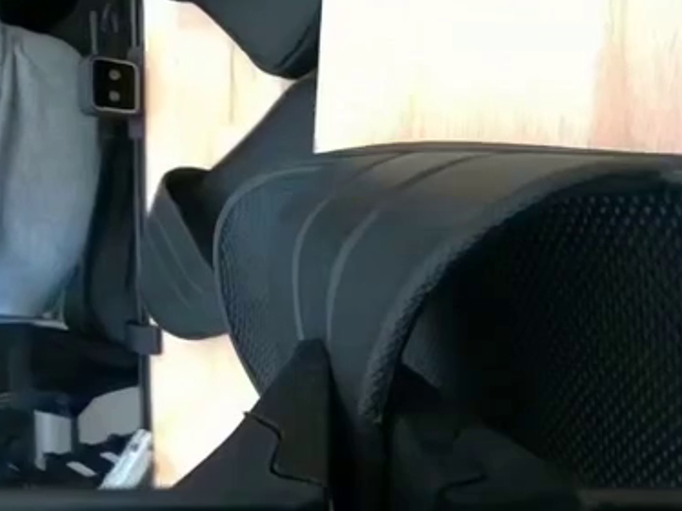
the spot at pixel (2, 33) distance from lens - 89.5 centimeters
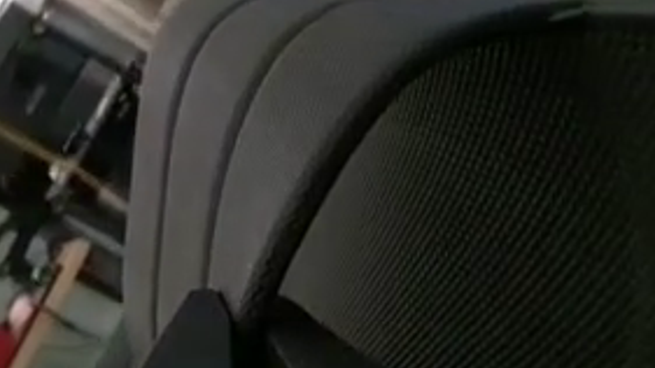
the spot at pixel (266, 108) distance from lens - 11.0 centimeters
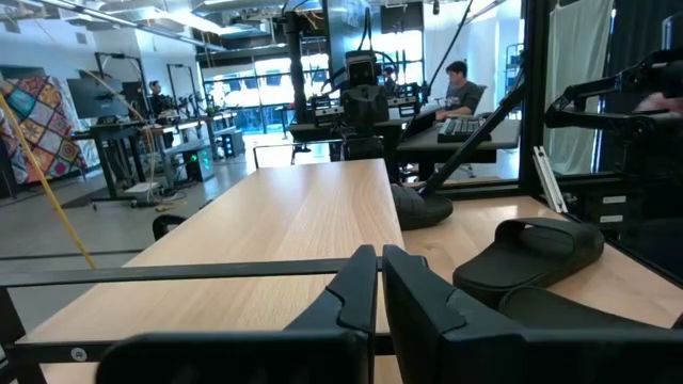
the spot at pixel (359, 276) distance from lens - 8.0 centimeters
